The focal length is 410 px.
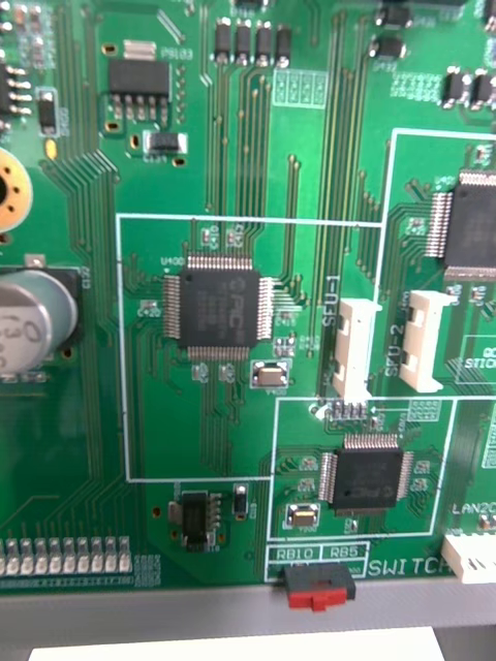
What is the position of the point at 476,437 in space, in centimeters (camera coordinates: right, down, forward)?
(3.6, 1.6, 6.1)

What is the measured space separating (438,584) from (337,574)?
20 mm

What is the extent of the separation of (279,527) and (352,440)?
0.059ft

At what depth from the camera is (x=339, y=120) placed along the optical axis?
49mm

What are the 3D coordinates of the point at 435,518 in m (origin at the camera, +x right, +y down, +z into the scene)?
(0.031, 0.030, 0.065)

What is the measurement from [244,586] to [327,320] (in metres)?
0.045

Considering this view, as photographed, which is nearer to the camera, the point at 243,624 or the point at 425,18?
the point at 425,18

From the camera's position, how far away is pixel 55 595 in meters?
0.063

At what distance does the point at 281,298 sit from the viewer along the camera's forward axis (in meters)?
0.053

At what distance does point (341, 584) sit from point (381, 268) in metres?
0.047

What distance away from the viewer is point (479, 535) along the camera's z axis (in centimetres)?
6.6

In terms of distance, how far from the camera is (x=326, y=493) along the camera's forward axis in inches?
2.43

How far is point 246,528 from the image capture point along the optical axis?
0.204 feet

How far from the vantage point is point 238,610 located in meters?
0.066

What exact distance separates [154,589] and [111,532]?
1.3cm

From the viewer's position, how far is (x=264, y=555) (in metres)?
0.064

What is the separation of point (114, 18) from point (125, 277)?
0.028 metres

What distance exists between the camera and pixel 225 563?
0.063 m

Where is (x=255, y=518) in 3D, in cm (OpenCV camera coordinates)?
(0.2, 2.9, 6.2)
